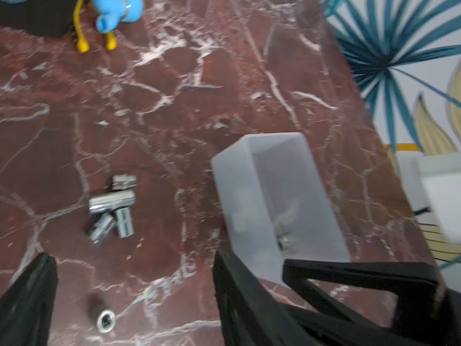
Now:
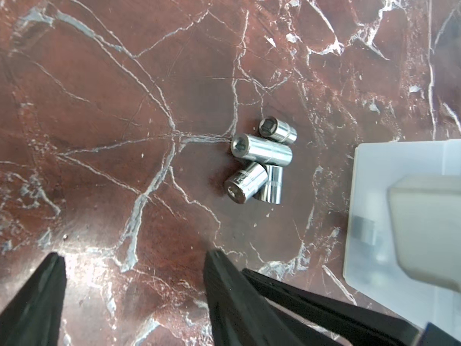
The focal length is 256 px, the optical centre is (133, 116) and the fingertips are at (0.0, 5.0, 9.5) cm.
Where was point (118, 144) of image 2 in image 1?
out of view
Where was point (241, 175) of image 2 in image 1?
[93, 227]
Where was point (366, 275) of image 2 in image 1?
[251, 258]
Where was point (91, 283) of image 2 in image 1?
out of view
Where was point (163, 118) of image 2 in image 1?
[22, 212]
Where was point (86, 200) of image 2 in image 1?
out of view
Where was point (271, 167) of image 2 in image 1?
[120, 210]
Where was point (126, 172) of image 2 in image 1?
out of view
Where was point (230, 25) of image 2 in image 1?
[63, 128]
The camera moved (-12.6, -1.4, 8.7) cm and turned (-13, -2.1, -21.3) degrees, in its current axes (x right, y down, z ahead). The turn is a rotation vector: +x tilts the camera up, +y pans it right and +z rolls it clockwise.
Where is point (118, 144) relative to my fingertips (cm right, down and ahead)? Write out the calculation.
In image 1: out of view, so can't triangulate
Depth ~ 14.7 cm
Right of the camera = (x - centre x) * depth / focal length = (118 - 133) * 14.7 / 256 = -0.9 cm
Down from the camera = (y - centre y) * depth / focal length = (144 - 116) * 14.7 / 256 = 1.6 cm
From the fingertips = (right, down, depth) - fingertips = (-0.9, 1.6, 14.7) - (0.0, 5.0, 9.5) = (-0.9, -3.4, 5.2) cm
Would the fingertips close on that exact spot? no
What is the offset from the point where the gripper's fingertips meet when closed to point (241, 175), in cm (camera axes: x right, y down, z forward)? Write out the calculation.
In image 1: (93, 227)
Lens distortion: small
With the camera's turn undone = (93, 227) rotated by (13, 2.1, 21.3) degrees = (80, 145)
Shift in x = 80 - 241 = -161 px
Pixels from centre = 80 - 133 = -53 px
Depth = (focal length * move right - pixels from centre * move ahead) / shift = (256 * (-12.6) - (-53) * 8.7) / (-161) = (-3225.6 - (-461.1)) / (-161) = -2764.5 / (-161) = 17.2 cm
Right of the camera ~ 7.3 cm
Down from the camera ~ 3.7 cm
From the fingertips = (right, down, depth) - fingertips = (7.3, 3.7, 17.2) - (0.0, 5.0, 9.5) = (7.3, -1.3, 7.7) cm
Would the fingertips close on that exact spot? no
